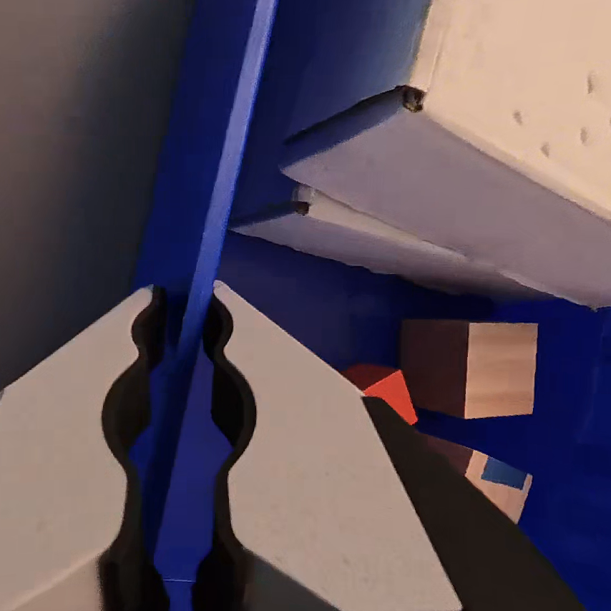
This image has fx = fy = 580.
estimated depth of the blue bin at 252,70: 126 millimetres.
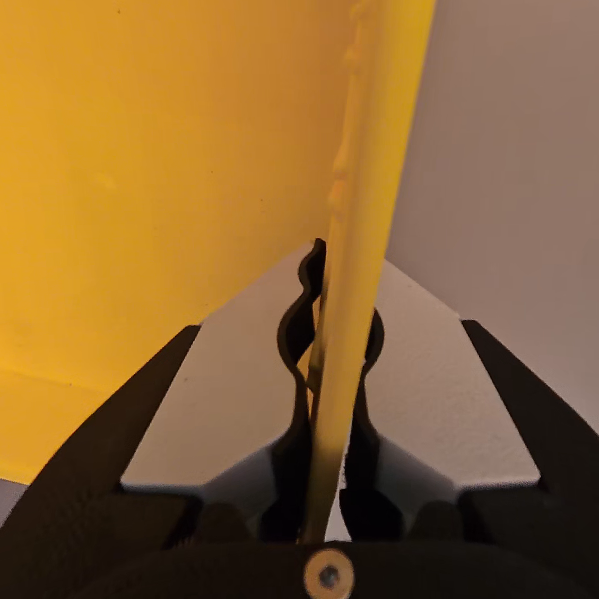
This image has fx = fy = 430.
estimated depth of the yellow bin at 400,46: 51 millimetres.
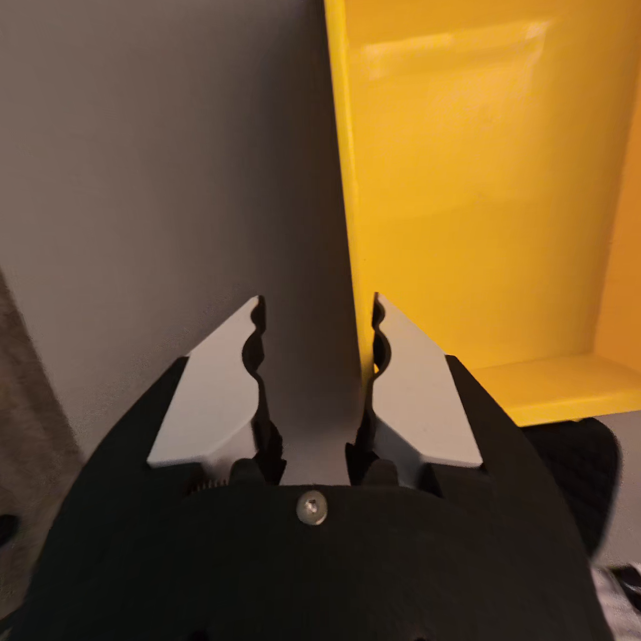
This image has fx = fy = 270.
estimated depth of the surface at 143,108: 160 millimetres.
